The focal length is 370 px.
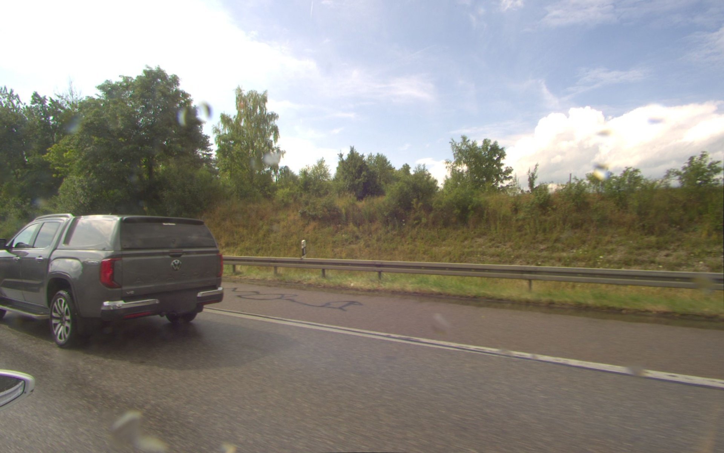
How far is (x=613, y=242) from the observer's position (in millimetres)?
13686

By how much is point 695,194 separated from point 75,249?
1891 cm

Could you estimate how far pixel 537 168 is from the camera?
3327 centimetres

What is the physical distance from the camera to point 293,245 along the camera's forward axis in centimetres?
1988

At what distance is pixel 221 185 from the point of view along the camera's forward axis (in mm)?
26300

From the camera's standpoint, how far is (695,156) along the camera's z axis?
1454 centimetres

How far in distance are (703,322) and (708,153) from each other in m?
11.3

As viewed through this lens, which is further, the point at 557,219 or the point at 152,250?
the point at 557,219

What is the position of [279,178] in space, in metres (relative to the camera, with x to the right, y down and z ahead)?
(-11.48, -7.25, 51.11)

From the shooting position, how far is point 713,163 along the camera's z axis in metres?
14.1

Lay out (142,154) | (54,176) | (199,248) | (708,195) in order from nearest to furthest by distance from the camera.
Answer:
(199,248) < (708,195) < (142,154) < (54,176)

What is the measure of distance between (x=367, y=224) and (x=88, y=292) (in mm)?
15712

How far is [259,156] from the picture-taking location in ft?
160

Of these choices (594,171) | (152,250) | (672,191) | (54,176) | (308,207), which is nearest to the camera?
(152,250)

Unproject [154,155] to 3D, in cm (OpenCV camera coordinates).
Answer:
(-1428, -511, 2542)

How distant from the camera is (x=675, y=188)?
48.9 ft

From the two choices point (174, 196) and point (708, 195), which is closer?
point (708, 195)

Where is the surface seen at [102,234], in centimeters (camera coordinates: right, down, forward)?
(-342, 1, 487)

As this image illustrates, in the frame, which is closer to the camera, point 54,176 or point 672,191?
point 672,191

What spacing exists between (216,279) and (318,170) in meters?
39.4

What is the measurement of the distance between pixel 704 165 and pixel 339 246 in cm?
1526

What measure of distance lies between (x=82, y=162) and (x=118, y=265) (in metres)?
29.9

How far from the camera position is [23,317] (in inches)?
271
